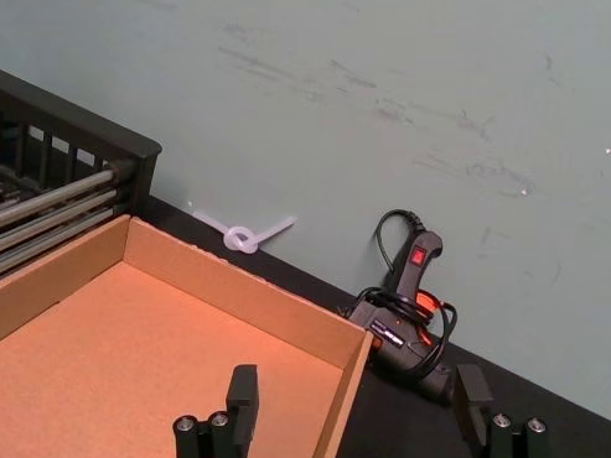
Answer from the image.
From the lens, the spot at 3,244 is about 27.0 centimetres away.
From where the picture was taken, the spot at 56,214 is about 30.3 centimetres away.
The camera is separated from the spot at 537,431 by 14.4 centimetres.
The depth of the spot at 274,446 is 28.4 centimetres.
The depth of the spot at 166,145 minus the depth of the spot at 487,63 comes out to 12.9 centimetres.
From the lens, the spot at 464,48 is about 34.2 centimetres away.
The distance of the spot at 56,214 from the spot at 3,244 is about 3.8 centimetres.
